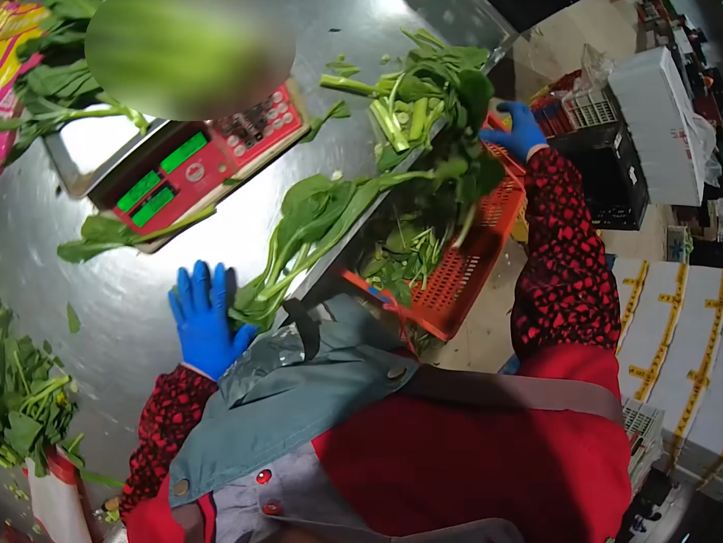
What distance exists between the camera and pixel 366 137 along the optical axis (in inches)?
18.28

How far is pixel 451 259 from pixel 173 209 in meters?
0.733

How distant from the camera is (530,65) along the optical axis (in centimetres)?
136.3

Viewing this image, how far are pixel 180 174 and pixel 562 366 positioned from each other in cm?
45.4

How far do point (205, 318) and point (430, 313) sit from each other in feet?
1.911

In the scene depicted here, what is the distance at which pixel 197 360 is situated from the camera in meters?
0.380

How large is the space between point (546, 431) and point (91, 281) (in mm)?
559

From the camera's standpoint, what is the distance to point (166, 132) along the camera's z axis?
0.296 m

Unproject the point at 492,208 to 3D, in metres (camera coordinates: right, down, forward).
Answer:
(0.379, -0.179, 0.846)

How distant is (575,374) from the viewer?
0.597 feet

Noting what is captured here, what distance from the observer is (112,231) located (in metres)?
0.312

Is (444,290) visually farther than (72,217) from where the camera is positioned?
Yes

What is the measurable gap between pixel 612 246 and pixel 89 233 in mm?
2516

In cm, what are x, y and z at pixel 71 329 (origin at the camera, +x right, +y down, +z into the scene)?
(-45.6, 9.2, 33.4)

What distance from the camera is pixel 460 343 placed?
57.85 inches

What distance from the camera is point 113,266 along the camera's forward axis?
362 millimetres

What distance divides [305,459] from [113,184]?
1.195ft

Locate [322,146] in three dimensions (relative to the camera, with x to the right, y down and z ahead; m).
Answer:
(-0.055, -0.186, 0.442)

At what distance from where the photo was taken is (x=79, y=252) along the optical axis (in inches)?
12.91
